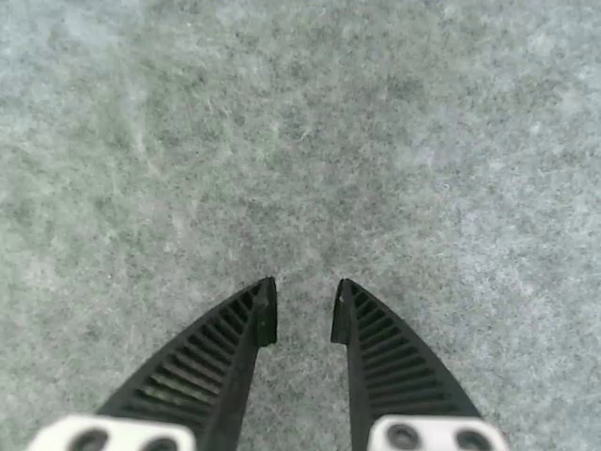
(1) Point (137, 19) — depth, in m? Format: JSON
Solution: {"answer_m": 0.14}
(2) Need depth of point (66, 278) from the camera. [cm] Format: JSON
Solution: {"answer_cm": 13}
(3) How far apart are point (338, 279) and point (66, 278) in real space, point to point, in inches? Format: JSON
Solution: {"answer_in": 3}
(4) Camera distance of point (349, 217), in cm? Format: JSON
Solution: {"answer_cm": 14}
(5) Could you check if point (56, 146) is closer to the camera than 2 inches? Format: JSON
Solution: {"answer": false}
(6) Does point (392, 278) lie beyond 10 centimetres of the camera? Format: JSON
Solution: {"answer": true}
